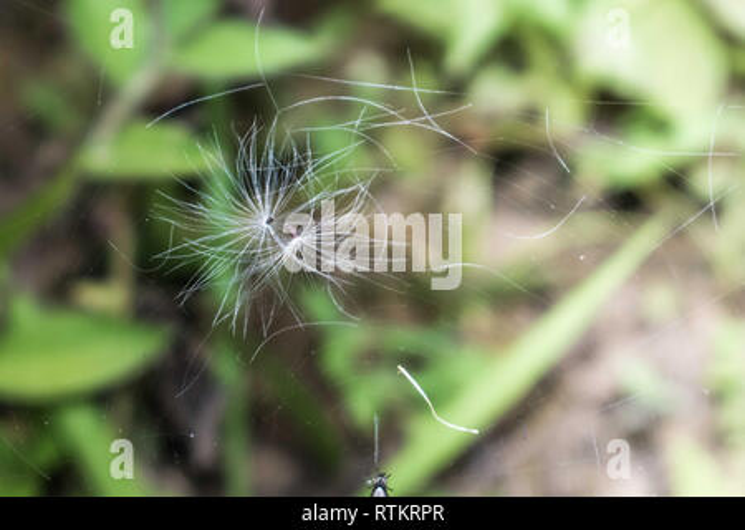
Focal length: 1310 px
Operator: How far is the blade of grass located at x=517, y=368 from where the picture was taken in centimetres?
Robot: Roughly 21.1 cm.
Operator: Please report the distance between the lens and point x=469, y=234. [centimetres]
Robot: Roughly 21.7 cm.
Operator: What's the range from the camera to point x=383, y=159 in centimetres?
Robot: Roughly 21.4 cm.
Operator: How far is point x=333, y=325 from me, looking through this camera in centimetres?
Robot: Roughly 21.1 cm.
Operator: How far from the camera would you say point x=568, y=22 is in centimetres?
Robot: Roughly 21.5 cm.
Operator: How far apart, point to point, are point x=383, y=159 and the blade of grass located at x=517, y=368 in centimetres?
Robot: Roughly 4.0 cm.
